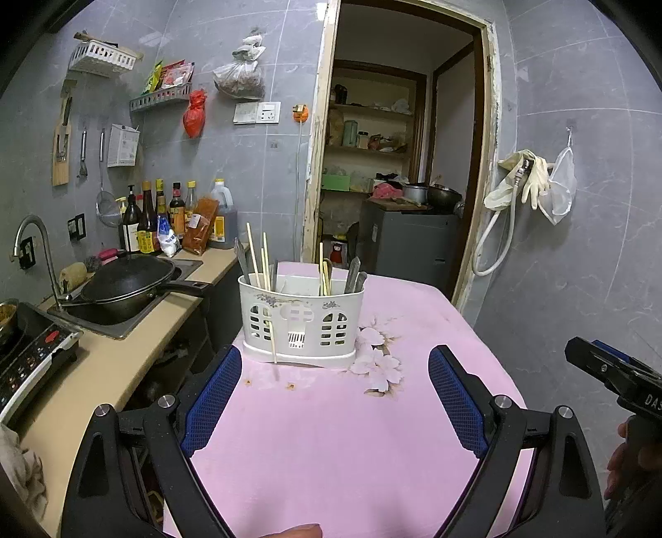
Measure how far the pink flower-printed tablecloth at column 331, row 435 and the white perforated plastic utensil caddy at column 301, row 321 are from each other. Use centimeters. Leave out the unit.
16.2

How far is the pink flower-printed tablecloth at column 331, row 435 from where the picture was taken? Use centimeters. Leave out the unit.
26.9

I need to know if the white perforated plastic utensil caddy at column 301, row 321 is closer than 20 cm to the camera.
no

closest to cam between the point at column 508, row 213 and the point at column 495, row 411?
point at column 495, row 411

How far does the camera sit from the point at column 340, row 124? Use centimeters. Leave out the unit.
188.1

Which sits further from the lens, the point at column 311, row 340 or the point at column 396, row 234?
point at column 396, row 234

Distance of the point at column 396, row 234 relative to the point at column 340, row 124? Use centimeters. Leave out the unit.
125.0

From the camera, how far is the point at column 525, row 261? Use centimeters. Leave out the unit.
78.3

